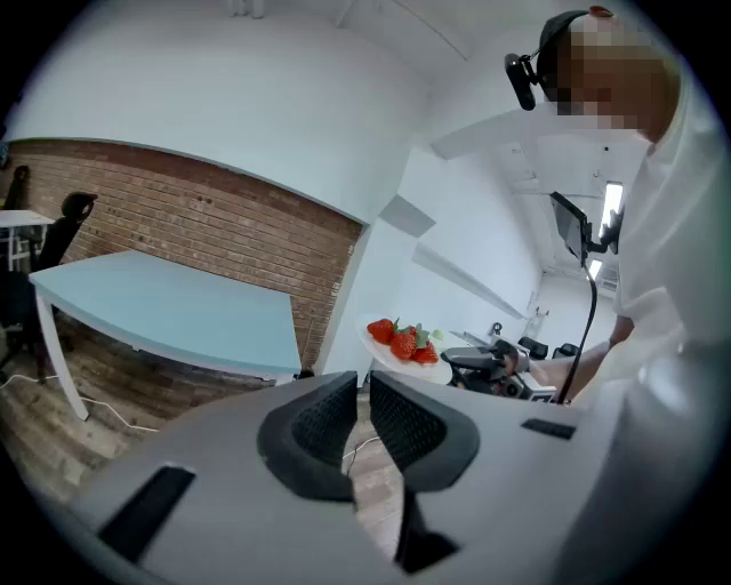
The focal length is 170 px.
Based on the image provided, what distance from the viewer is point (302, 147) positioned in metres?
0.820

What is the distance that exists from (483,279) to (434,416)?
8.553 feet

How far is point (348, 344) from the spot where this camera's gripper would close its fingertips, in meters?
1.223

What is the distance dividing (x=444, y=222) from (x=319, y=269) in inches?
49.40

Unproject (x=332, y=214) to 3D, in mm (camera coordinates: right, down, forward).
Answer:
(-239, -543, 1167)

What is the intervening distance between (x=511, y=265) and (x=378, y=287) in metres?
2.743

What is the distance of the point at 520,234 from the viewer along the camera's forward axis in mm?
2450

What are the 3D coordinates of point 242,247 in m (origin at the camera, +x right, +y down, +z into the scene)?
(-0.785, -0.269, 0.943)

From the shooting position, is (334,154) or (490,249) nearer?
(334,154)

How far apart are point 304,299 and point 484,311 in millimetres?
2618

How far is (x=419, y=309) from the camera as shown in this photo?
1.705 m

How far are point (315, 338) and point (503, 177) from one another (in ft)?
10.134

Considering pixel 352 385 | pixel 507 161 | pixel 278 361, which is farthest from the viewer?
pixel 507 161

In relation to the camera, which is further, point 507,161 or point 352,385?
point 507,161

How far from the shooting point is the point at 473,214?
1.708m

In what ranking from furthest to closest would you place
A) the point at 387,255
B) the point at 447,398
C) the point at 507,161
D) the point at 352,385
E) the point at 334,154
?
the point at 507,161
the point at 387,255
the point at 334,154
the point at 352,385
the point at 447,398

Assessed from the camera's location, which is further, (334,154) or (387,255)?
(387,255)

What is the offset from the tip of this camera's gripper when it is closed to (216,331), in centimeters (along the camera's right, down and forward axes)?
(-50.6, 8.8, 34.9)

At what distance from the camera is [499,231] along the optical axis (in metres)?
2.069

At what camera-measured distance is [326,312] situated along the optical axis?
1340 millimetres

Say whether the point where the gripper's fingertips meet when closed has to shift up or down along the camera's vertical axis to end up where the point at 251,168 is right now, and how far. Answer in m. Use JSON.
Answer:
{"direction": "up", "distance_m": 0.728}

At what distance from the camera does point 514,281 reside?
268.2 centimetres

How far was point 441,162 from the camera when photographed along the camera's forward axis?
1072 millimetres

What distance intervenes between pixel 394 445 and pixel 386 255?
1211mm

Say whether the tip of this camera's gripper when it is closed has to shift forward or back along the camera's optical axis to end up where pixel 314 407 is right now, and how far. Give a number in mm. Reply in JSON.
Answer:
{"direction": "back", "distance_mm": 44}

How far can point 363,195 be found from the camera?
3.567 feet

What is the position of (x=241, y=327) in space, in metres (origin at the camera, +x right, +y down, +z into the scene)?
(-0.470, 0.142, 0.560)
